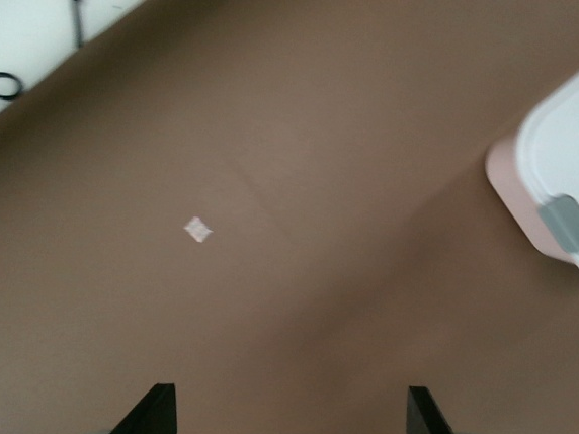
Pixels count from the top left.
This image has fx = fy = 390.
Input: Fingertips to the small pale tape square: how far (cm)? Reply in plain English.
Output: The small pale tape square is 40.3 cm away.
